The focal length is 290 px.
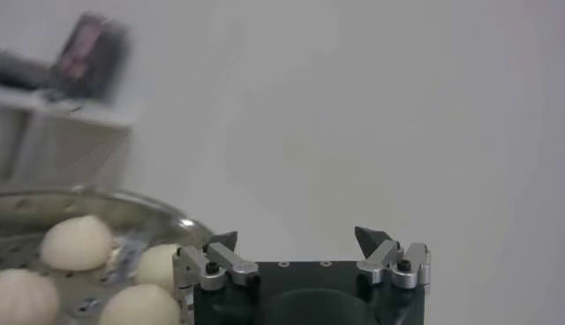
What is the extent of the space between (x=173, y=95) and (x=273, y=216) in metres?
0.47

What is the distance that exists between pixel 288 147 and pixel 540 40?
42.3 cm

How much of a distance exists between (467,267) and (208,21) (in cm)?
80.6

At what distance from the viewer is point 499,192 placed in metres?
0.40

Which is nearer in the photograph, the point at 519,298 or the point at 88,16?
the point at 519,298

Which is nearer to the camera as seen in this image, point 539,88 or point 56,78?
point 539,88

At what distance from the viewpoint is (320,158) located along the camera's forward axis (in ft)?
1.83

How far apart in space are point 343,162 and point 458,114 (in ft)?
0.64

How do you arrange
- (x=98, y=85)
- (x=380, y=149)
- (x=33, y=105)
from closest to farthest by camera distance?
(x=380, y=149) < (x=33, y=105) < (x=98, y=85)

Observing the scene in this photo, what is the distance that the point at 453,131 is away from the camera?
17.40 inches

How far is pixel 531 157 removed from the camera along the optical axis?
39.2 cm

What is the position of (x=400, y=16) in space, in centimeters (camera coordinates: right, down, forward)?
(20.5, -26.8, 51.1)

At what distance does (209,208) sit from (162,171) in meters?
0.20

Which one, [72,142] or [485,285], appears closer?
[485,285]

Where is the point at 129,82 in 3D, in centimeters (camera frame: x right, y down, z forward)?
(-50.2, -27.5, 93.2)

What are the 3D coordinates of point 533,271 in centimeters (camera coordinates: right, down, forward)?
(31.9, 13.3, 36.9)

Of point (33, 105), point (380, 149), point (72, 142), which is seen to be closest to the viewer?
point (380, 149)

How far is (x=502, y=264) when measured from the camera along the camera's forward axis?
384mm

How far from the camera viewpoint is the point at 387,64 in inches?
20.30

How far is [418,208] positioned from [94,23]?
1238mm

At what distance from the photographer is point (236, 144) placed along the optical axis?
0.67 meters

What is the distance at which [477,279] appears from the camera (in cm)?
39.4

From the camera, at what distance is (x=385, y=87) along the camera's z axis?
20.28 inches
